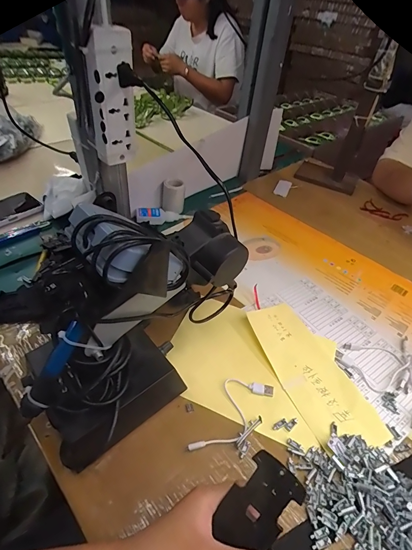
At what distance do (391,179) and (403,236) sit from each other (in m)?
0.201

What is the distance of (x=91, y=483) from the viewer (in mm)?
322

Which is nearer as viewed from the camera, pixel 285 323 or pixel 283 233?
pixel 285 323

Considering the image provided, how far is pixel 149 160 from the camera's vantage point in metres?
0.559

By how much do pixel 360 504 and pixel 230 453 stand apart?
13.3cm

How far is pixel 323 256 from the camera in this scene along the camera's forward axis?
0.606m

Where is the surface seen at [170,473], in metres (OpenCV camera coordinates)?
(-0.037, 0.206, 0.330)

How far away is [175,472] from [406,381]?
0.311 meters

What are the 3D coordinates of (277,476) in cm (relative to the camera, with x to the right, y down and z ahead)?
(5.8, 16.6, 26.1)

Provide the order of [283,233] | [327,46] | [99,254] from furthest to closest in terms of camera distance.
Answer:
[327,46] > [283,233] > [99,254]

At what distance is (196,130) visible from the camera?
1210 millimetres

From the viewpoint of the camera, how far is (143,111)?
1048mm

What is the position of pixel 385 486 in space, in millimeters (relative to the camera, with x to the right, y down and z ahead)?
(182, 214, 322)

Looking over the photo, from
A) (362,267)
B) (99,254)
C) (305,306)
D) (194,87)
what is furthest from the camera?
(194,87)

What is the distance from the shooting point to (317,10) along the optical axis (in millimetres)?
2140

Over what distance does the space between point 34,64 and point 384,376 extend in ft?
5.629

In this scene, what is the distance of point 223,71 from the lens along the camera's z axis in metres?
1.402

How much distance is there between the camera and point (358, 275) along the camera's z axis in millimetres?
575

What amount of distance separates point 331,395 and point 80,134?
0.524m

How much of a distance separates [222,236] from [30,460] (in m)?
0.848

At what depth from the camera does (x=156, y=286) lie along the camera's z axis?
0.271 metres

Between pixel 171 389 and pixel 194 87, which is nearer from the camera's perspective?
pixel 171 389
